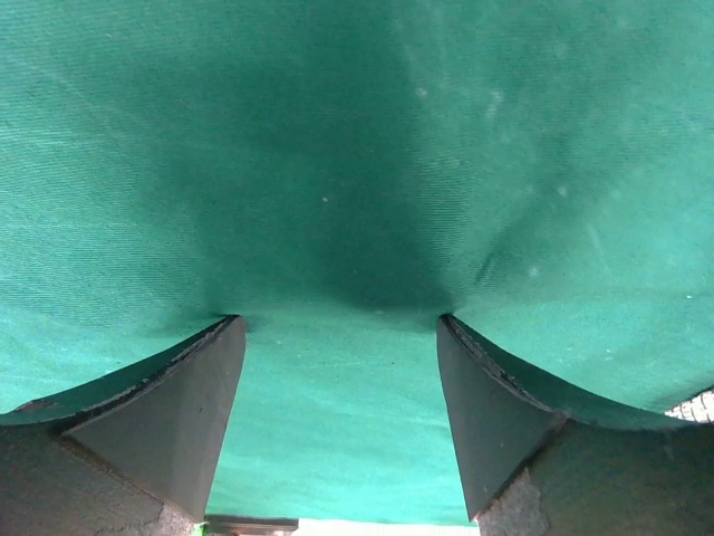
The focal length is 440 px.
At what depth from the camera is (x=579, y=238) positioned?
11.7cm

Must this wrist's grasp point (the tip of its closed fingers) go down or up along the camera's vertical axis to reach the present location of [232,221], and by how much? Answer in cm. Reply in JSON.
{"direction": "up", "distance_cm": 3.0}

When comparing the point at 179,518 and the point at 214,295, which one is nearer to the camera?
the point at 179,518

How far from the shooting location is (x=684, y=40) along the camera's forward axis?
3.02 inches

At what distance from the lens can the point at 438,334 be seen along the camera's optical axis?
147 mm

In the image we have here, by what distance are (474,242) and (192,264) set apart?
0.257 feet

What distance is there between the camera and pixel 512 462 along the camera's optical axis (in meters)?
0.079

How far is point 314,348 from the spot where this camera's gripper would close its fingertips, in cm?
1.9

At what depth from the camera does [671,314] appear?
14.6 centimetres

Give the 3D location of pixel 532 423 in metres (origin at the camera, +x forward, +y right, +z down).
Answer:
(0.070, 0.029, 0.024)

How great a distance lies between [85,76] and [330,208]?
2.21 inches

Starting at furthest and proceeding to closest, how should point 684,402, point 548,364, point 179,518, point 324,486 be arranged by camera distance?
point 324,486 > point 684,402 > point 548,364 > point 179,518

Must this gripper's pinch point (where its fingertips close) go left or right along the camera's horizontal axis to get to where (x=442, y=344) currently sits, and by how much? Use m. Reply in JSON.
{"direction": "right", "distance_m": 0.033}

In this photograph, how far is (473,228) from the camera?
11.4 cm

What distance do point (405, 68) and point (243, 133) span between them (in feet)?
0.116

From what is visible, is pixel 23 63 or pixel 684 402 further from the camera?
pixel 684 402

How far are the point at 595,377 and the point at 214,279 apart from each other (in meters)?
0.159

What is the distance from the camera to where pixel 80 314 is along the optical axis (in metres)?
0.143

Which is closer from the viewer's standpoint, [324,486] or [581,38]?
[581,38]

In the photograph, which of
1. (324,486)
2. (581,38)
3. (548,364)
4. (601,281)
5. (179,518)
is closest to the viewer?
(581,38)

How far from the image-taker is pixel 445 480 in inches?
12.57

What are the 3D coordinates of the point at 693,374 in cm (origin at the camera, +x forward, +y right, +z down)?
(18.1, 14.2, 4.2)

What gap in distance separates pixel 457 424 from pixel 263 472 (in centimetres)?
22.1

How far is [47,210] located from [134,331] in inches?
2.21

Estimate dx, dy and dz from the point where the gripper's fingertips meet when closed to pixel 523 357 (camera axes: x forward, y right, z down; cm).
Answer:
(1.9, 7.0, 1.6)

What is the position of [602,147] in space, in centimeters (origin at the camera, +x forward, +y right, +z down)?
(9.5, 5.4, -2.7)

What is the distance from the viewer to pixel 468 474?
111 millimetres
